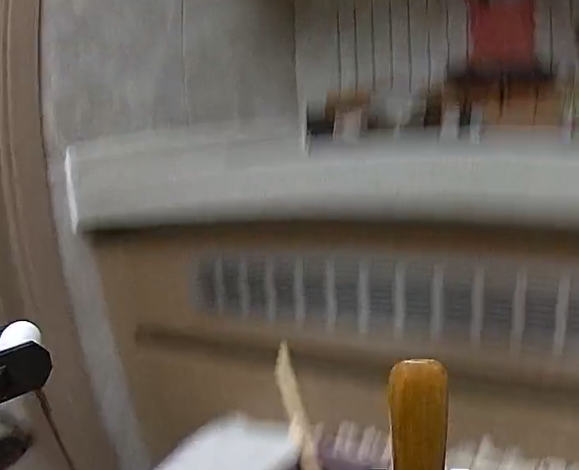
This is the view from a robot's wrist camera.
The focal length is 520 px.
<question>I want to know how far the surface at (426, 38) is from the camera.
A: 969 mm B: 621 mm</question>
<answer>A</answer>
<question>How far back from the lens is the surface at (135, 60)?
A: 777 mm B: 1231 mm</question>
<answer>A</answer>
<question>Which is further off, the surface at (339, 352) or the surface at (1, 233)?
A: the surface at (1, 233) B: the surface at (339, 352)</question>
<answer>A</answer>
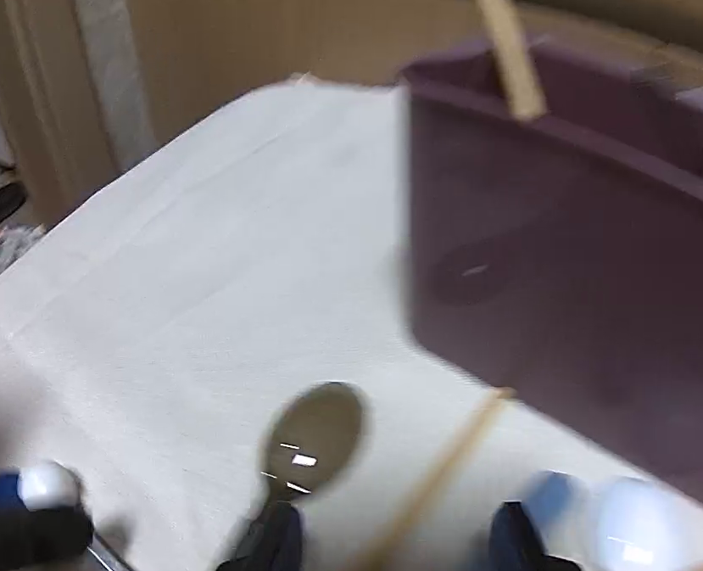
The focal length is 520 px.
<question>I want to know how far the surface at (432, 245) is from the camera.
A: 99 mm B: 165 mm C: 60 mm</question>
<answer>B</answer>
<question>How far back from the lens is the surface at (270, 495)?
A: 163 mm B: 97 mm</question>
<answer>A</answer>
<question>Which is further off, the surface at (326, 153) or the surface at (202, 512)?
A: the surface at (326, 153) B: the surface at (202, 512)</question>
<answer>A</answer>
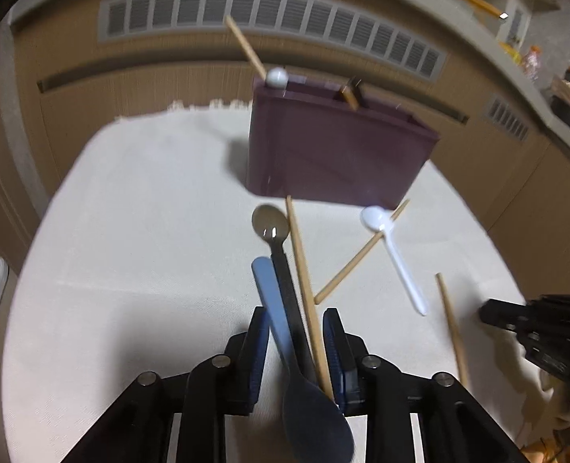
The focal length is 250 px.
<question>I want to know how far the surface at (273, 422) is from the camera.
A: 55 mm B: 79 mm C: 160 mm D: 112 mm</question>
<answer>D</answer>
<question>How far back from the lens is the surface at (359, 287)?
A: 100 mm B: 191 mm C: 52 mm D: 27 mm</question>
<answer>B</answer>
<question>Which is further off, the surface at (200, 112) or the surface at (152, 224)?
A: the surface at (152, 224) B: the surface at (200, 112)</question>
<answer>B</answer>
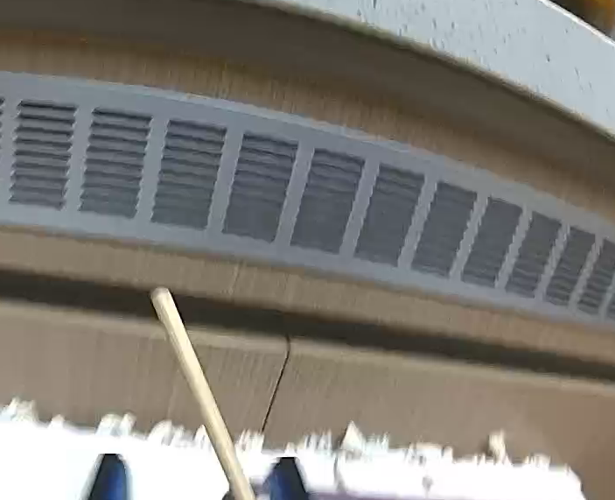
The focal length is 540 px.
<question>I want to know how far the surface at (458, 311) is from the camera.
A: 341 mm B: 165 mm C: 703 mm D: 80 mm</question>
<answer>A</answer>
<question>How far back from the lens is the surface at (142, 233)?
A: 137 mm B: 69 mm C: 272 mm D: 35 mm</question>
<answer>C</answer>
<question>Which is further off, the surface at (52, 330) or the surface at (438, 476)?
A: the surface at (438, 476) B: the surface at (52, 330)</question>
<answer>A</answer>
